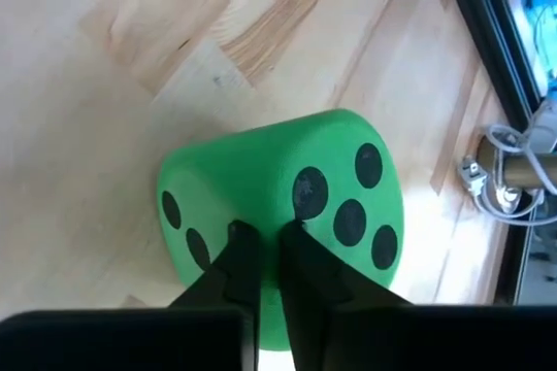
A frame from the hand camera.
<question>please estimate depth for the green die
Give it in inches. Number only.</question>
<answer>3.9</answer>
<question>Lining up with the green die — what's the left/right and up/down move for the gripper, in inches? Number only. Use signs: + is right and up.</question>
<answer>+0.3, +1.0</answer>
